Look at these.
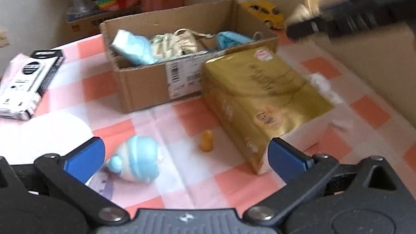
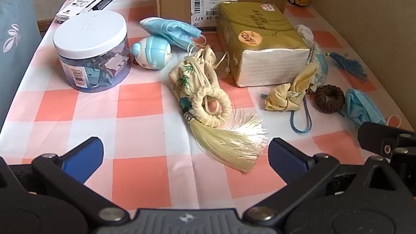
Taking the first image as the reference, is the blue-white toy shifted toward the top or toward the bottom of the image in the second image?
toward the top

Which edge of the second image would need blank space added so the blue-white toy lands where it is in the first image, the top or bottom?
top

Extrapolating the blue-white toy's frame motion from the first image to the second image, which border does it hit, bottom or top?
top

